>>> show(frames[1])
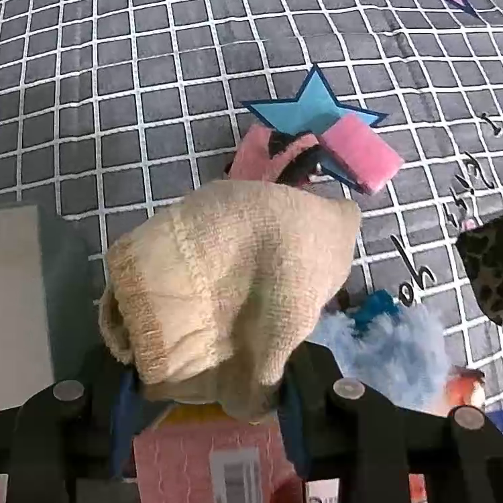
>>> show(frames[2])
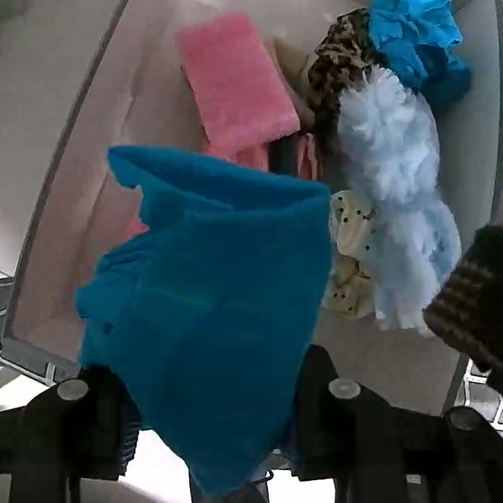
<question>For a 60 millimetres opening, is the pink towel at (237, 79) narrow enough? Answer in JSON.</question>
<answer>{"estimate": true}</answer>
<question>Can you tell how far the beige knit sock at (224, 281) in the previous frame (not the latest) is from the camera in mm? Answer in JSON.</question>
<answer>{"estimate_mm": 88}</answer>
